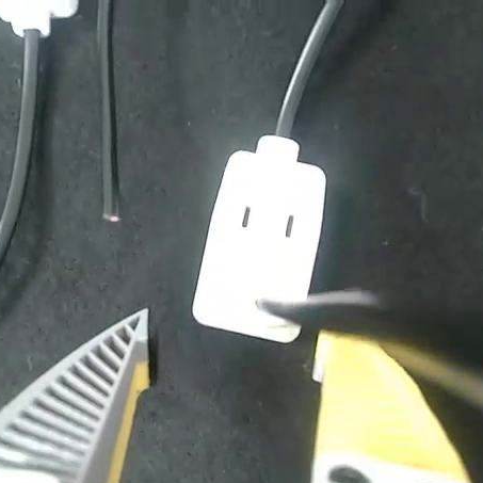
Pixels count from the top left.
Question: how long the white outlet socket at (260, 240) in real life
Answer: 5.4 centimetres.

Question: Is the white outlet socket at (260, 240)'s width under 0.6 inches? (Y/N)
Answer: N.

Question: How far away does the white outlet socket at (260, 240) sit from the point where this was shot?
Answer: 12.5 centimetres.

